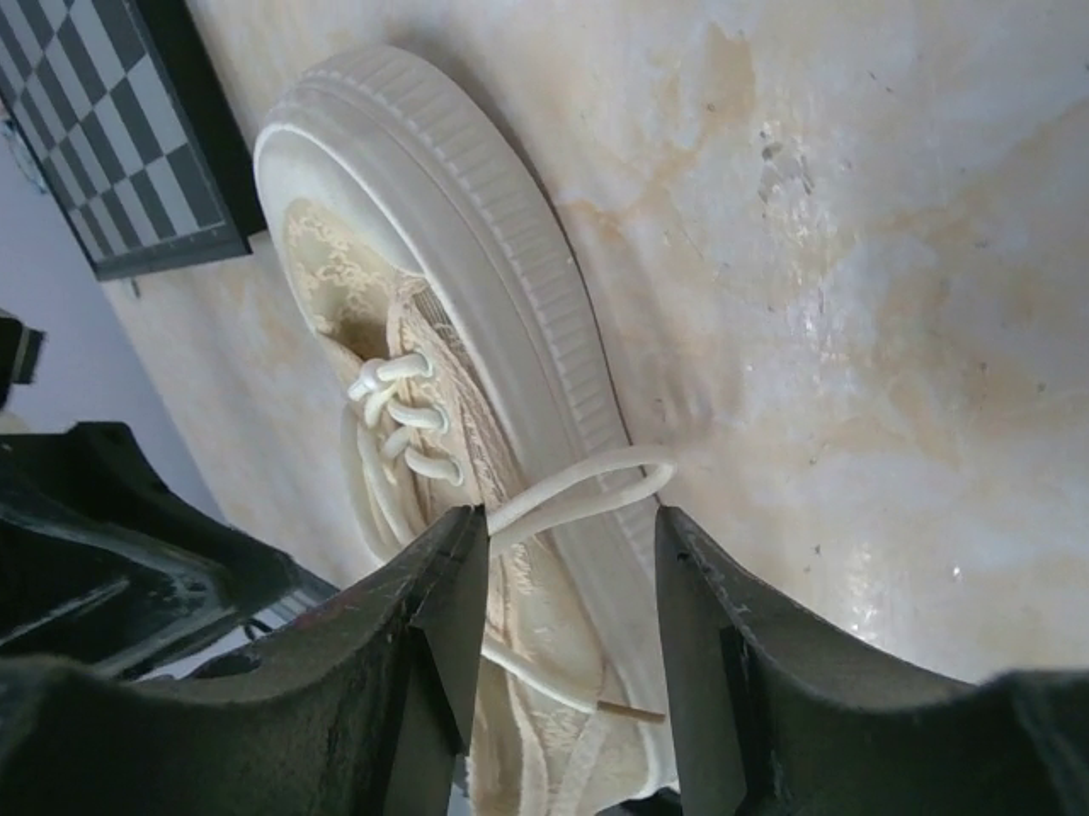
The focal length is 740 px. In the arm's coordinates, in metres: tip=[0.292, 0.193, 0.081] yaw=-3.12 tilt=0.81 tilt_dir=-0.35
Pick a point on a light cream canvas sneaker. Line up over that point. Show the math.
Light cream canvas sneaker: at (433, 272)
Where the gripper would land: (750, 388)
Gap right in the picture ~ -0.069 m
Gap up in the picture ~ 0.025 m
Picture right, in the arm's axes = (cos(yaw), sin(yaw)) = (cos(-3.12), sin(-3.12)) = (-1.000, -0.022)
Picture up, in the arm's axes = (-sin(yaw), cos(yaw)) = (0.022, -1.000)
Move = gap right * picture right + gap up * picture up = -0.069 * (-1.000, -0.022) + 0.025 * (0.022, -1.000) = (0.070, -0.023) m
Goal = tip + move = (0.292, 0.193) + (0.070, -0.023) = (0.362, 0.170) m
Length of the move = sqrt(0.070**2 + (-0.023)**2) = 0.074 m
Already lined up (within 0.02 m)? 0.074 >= 0.02, so no
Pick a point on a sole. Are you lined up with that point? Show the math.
Sole: at (382, 111)
Where the gripper would land: (750, 388)
Gap right in the picture ~ -0.097 m
Gap up in the picture ~ 0.058 m
Picture right, in the arm's axes = (cos(yaw), sin(yaw)) = (cos(-3.12), sin(-3.12)) = (-1.000, -0.022)
Picture up, in the arm's axes = (-sin(yaw), cos(yaw)) = (0.022, -1.000)
Move = gap right * picture right + gap up * picture up = -0.097 * (-1.000, -0.022) + 0.058 * (0.022, -1.000) = (0.098, -0.056) m
Goal = tip + move = (0.292, 0.193) + (0.098, -0.056) = (0.390, 0.137) m
Length of the move = sqrt(0.098**2 + (-0.056)**2) = 0.113 m
Lined up (within 0.02 m)? 0.113 >= 0.02, so no
